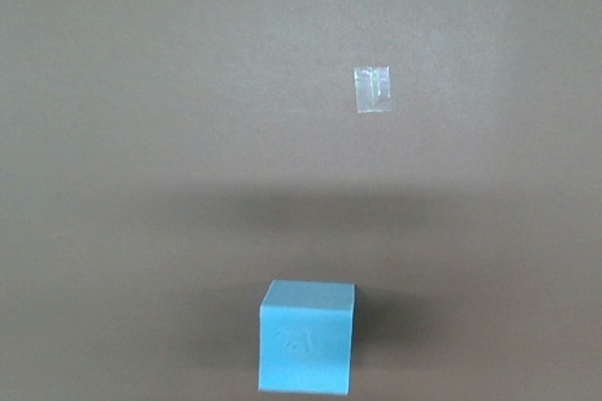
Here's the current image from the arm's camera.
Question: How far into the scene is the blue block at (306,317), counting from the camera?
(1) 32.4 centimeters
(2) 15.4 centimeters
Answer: (1)

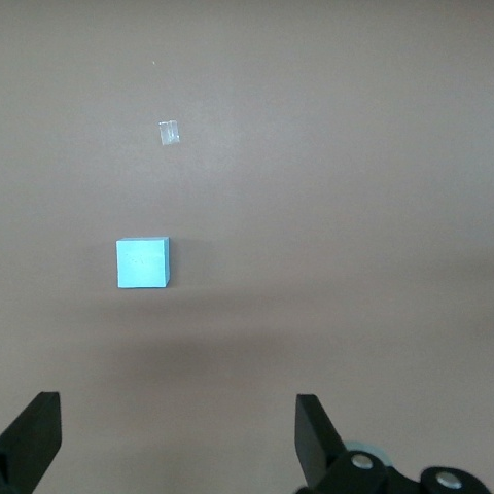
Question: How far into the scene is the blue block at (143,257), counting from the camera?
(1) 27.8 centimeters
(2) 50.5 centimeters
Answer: (2)

